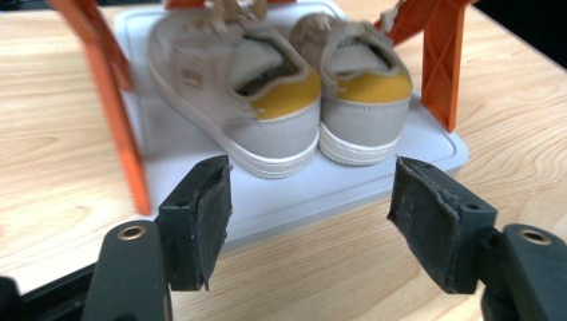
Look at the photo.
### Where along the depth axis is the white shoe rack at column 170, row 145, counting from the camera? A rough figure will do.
20 centimeters.

